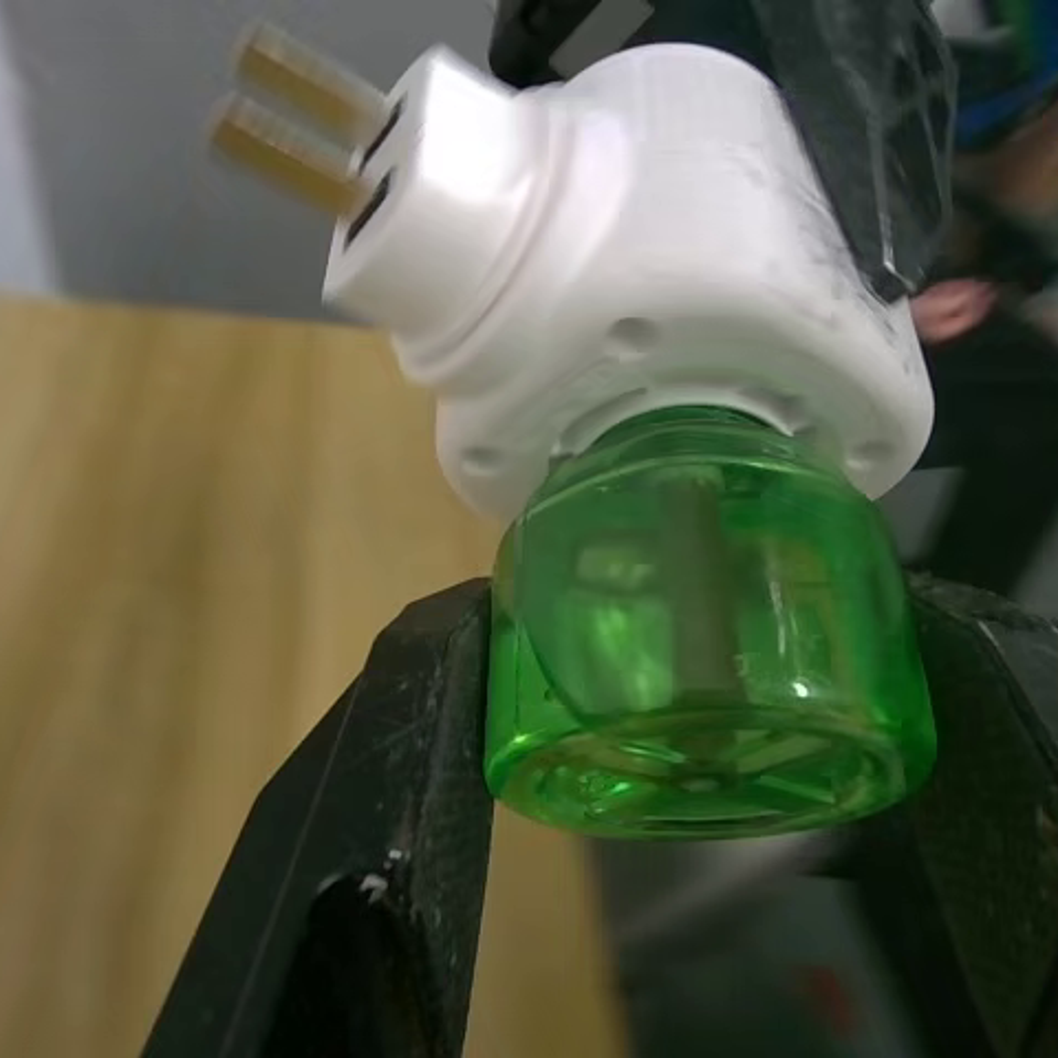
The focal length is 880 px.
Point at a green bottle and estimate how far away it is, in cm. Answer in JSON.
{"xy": [710, 673], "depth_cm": 6.8}
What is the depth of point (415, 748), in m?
0.06
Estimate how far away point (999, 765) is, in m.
0.07
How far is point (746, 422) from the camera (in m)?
0.08
